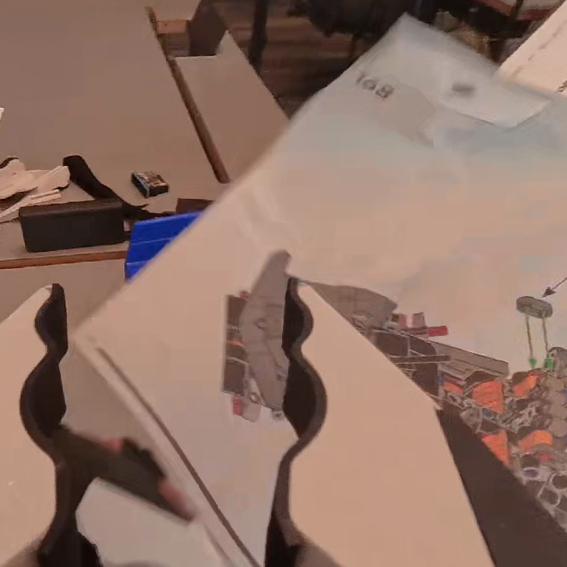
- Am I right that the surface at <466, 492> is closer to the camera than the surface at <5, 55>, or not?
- Yes.
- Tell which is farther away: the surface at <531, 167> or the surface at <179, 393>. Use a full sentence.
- As for the surface at <531, 167> and the surface at <179, 393>, the farther away is the surface at <531, 167>.
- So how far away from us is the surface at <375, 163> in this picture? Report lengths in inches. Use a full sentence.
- The surface at <375, 163> is at a depth of 10.7 inches.
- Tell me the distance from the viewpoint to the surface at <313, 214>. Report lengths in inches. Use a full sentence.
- From the lens, the surface at <313, 214> is about 10.3 inches away.
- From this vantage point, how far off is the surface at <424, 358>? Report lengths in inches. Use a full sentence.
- As far as I can tell, the surface at <424, 358> is 9.5 inches from the camera.
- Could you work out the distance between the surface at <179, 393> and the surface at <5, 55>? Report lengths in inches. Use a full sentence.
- A string stretched from the surface at <179, 393> to the surface at <5, 55> would measure 48.1 inches.
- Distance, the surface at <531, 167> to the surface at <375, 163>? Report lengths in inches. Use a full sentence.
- The segment joining the surface at <531, 167> and the surface at <375, 163> has a length of 2.6 inches.
